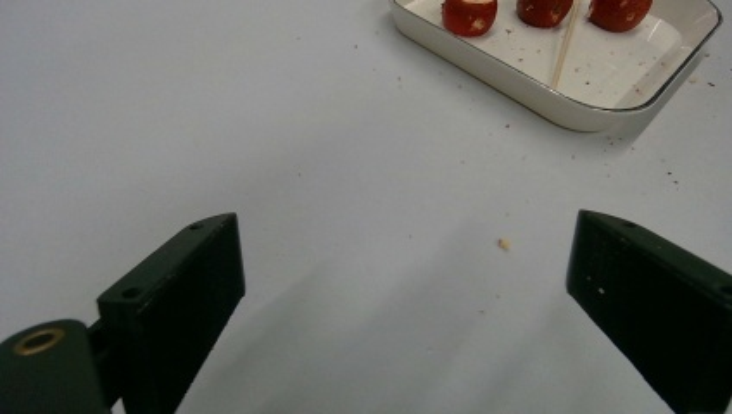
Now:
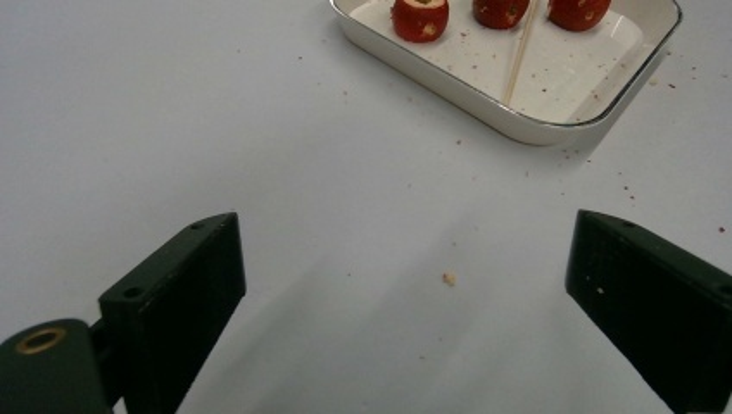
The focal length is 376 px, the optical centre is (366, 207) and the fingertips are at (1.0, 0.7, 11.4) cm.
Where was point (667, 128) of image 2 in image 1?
[708, 122]
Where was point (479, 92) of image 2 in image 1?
[527, 76]
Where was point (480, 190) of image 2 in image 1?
[529, 169]
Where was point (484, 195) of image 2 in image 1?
[532, 174]
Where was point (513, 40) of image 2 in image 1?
[556, 38]
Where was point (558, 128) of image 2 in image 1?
[605, 113]
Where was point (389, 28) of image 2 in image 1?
[439, 22]
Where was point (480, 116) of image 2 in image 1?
[528, 103]
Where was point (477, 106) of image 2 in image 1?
[525, 92]
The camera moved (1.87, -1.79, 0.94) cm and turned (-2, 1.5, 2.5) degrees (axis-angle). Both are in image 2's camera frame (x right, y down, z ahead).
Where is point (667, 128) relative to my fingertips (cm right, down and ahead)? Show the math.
In image 1: (708, 122)
Lens distortion: small
Corrected for the turn = (708, 122) rotated by (2, -1.5, -2.5) degrees = (689, 96)
Parallax in y = 96 - 128 = -32 px
Pixels from centre = 96 - 207 = -111 px
Depth = (focal length * move down - pixels from centre * move ahead) / parallax = (376 * (-1.79) - (-111) * 0.94) / (-32) = (-673.04 - (-104.34)) / (-32) = -568.7 / (-32) = 17.8 cm
Right of the camera: about 14.4 cm
Down from the camera: about -3.8 cm
From the fingertips = (right, down, depth) - fingertips = (14.4, -3.8, 17.8) - (1.0, 0.7, 11.4) = (13.4, -4.5, 6.4) cm
Between the fingers? no
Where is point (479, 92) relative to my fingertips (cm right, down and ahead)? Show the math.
In image 1: (527, 76)
Lens distortion: small
Corrected for the turn = (527, 76) rotated by (2, -1.5, -2.5) degrees = (511, 56)
Parallax in y = 56 - 92 = -36 px
Pixels from centre = 56 - 207 = -151 px
Depth = (focal length * move down - pixels from centre * move ahead) / parallax = (376 * (-1.79) - (-151) * 0.94) / (-36) = (-673.04 - (-141.94)) / (-36) = -531.1 / (-36) = 14.8 cm
Right of the camera = (x - centre x) * depth / focal length = (479 - 366) * 14.8 / 376 = 4.4 cm
Down from the camera = (y - centre y) * depth / focal length = (92 - 207) * 14.8 / 376 = -4.5 cm
From the fingertips = (right, down, depth) - fingertips = (4.4, -4.5, 14.8) - (1.0, 0.7, 11.4) = (3.4, -5.2, 3.4) cm
Between the fingers? no
